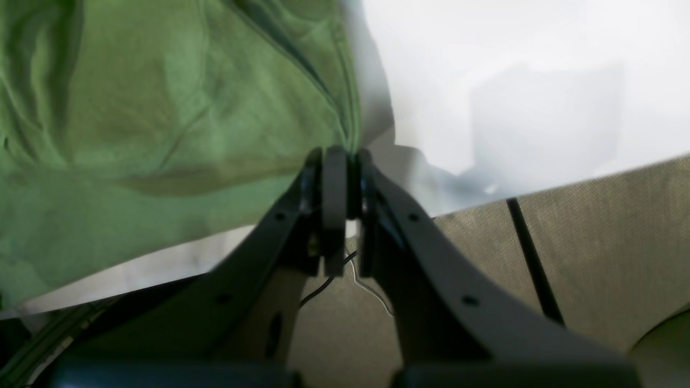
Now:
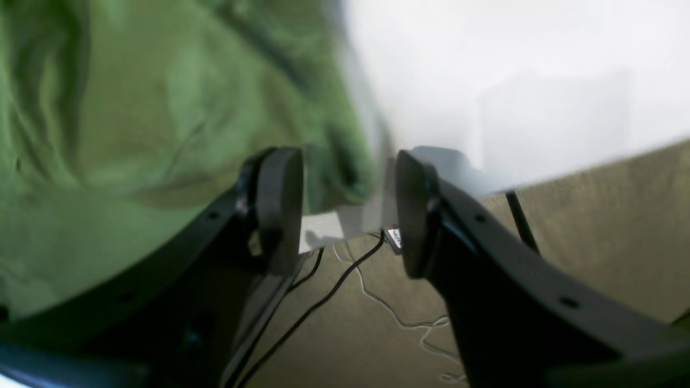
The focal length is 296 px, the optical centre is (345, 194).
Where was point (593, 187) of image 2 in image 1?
[588, 185]
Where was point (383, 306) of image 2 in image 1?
[374, 297]
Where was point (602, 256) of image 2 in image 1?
[592, 253]
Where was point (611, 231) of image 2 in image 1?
[603, 230]
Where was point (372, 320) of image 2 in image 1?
[363, 310]
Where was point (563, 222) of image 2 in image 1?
[557, 219]
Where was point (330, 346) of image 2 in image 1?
[320, 334]
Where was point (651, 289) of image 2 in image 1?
[637, 287]
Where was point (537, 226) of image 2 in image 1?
[531, 222]
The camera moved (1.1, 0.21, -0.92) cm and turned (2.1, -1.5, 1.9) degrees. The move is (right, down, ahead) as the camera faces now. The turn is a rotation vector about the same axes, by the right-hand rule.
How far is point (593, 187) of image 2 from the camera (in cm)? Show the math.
Match in image 1: (588, 185)
Lens distortion: small
With the camera's turn undone = (588, 185) rotated by (-2.1, 1.5, -1.9) degrees = (601, 187)
Parallax in x = 601 − 593 = 8 px, too small to triangulate
Depth ≈ 72.2 cm
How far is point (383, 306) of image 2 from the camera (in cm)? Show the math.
Match in image 1: (374, 297)
Lens distortion: small
With the camera's turn undone = (374, 297) rotated by (-2.1, 1.5, -1.9) degrees = (386, 308)
Parallax in x = 386 − 383 = 3 px, too small to triangulate
Depth ≈ 106.7 cm
